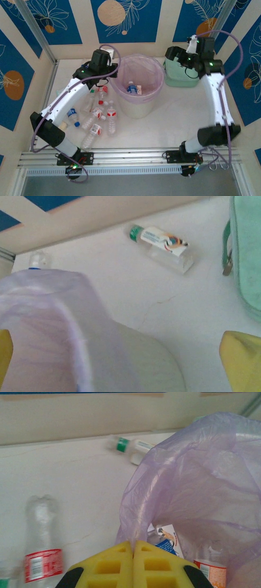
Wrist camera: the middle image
Input: The green-capped bottle seen at (162, 244), left of the hand or right of it? Answer in JSON.
Output: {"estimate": "right"}
Input: What forward distance along the tool axis separates the fingertips from the green-capped bottle seen at (162, 244), in cm? Answer in JSON.
Output: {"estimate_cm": 35.0}
